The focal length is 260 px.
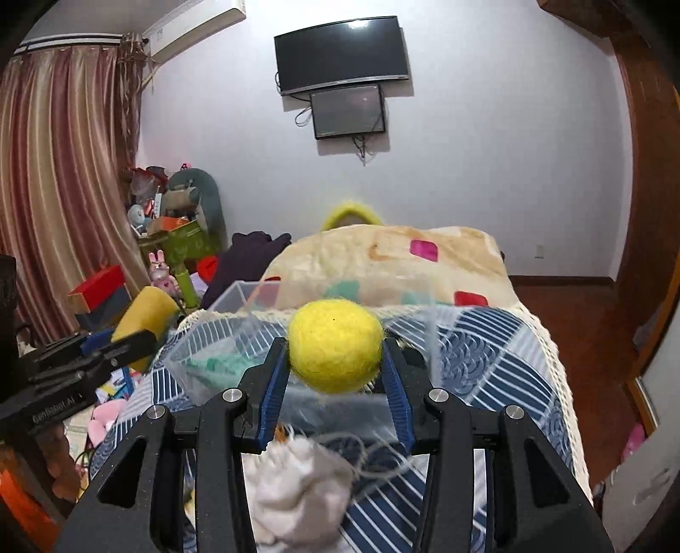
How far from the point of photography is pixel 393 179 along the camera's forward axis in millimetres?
1400

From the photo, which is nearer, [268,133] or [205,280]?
[205,280]

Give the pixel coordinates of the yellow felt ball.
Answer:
(336, 345)

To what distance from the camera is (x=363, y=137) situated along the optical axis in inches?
51.84

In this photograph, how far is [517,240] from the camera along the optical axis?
1.36 metres

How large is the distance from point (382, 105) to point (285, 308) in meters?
1.29

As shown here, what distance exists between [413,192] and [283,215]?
0.83 meters

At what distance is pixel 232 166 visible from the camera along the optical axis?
5.101 feet

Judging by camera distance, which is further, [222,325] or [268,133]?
[268,133]

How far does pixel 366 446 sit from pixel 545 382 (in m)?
0.18

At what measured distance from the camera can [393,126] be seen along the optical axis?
4.085 ft

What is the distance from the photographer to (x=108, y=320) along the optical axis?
31.76 inches

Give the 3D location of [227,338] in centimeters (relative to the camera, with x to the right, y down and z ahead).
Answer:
(-13.6, 7.2, 31.6)

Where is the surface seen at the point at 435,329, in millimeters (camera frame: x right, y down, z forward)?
(83, 38, 199)

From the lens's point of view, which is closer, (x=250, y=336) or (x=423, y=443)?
(x=423, y=443)

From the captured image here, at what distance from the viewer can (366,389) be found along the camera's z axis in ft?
0.63

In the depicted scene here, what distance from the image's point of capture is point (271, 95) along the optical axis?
127.8 centimetres

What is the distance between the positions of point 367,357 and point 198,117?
2011 mm
